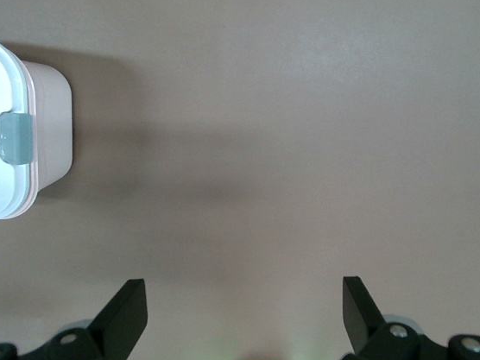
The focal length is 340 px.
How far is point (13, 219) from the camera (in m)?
0.619
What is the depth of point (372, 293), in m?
0.637
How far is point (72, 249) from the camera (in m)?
0.630
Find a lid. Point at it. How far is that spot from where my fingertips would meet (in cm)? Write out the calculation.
Where the fingertips would meet: pixel (245, 283), depth ≈ 16.4 cm
Lid: pixel (10, 121), depth ≈ 41.4 cm
Ahead = object depth - fingertip depth = 41.4 - 16.4 = 25.0 cm
Right of the fingertips ≈ -31.0 cm
Down from the fingertips ≈ -11.1 cm
Distance = √(ahead² + right² + down²) = √(25.0² + (-31.0)² + (-11.1)²) = 41.3 cm
